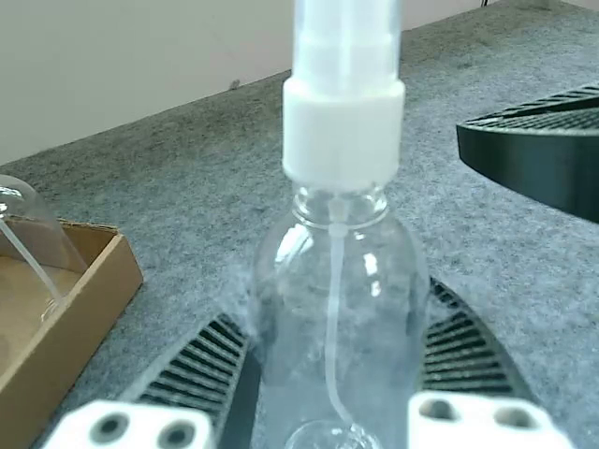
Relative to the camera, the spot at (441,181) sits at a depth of 319 mm.
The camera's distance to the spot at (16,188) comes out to 205 mm.
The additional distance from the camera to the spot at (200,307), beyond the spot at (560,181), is 160 mm.
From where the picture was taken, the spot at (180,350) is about 95 mm away.
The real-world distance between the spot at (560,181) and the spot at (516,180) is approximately 12 mm.
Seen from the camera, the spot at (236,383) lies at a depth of 91 mm.
